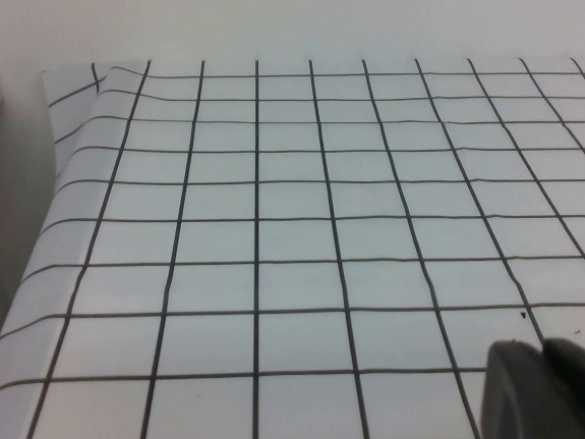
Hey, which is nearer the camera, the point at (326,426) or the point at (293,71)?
The point at (326,426)

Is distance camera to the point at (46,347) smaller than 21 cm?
Nope

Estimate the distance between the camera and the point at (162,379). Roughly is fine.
About 29 cm

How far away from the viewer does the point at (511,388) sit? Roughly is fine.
About 9 cm

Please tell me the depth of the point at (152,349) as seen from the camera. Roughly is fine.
About 31 cm

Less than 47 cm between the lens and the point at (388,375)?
Yep

